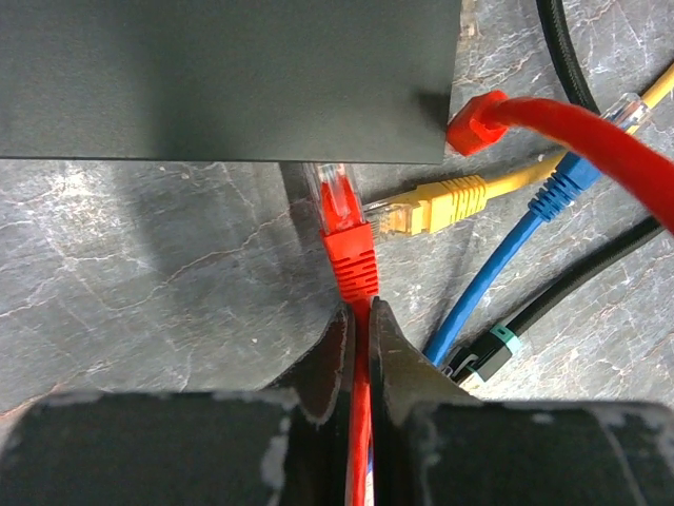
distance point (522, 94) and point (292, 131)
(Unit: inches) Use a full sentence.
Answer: A string stretched from point (522, 94) to point (292, 131) would measure 3.2in.
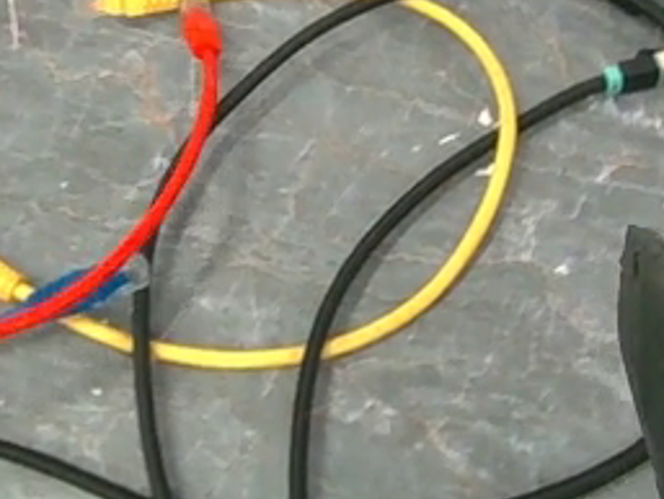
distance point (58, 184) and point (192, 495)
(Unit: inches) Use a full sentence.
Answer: A string stretched from point (58, 184) to point (192, 495) would measure 5.3in.
